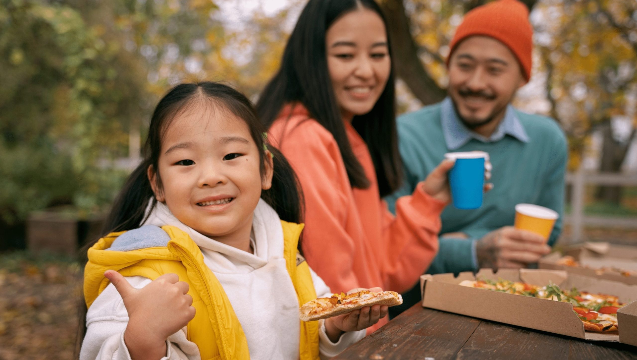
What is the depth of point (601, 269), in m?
0.876
